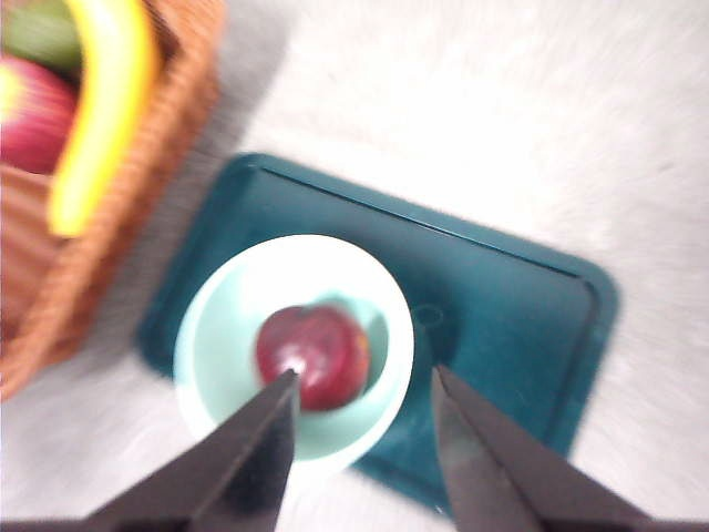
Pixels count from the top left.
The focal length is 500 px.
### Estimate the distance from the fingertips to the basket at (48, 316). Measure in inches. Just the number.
9.1

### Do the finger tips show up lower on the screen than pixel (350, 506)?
no

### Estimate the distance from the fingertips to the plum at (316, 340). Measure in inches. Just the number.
5.0

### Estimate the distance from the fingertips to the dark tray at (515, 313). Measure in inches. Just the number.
7.3

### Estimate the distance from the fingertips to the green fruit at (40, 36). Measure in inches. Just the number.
13.8

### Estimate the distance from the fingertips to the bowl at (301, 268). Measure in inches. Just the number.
6.7

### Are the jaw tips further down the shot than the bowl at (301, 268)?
yes

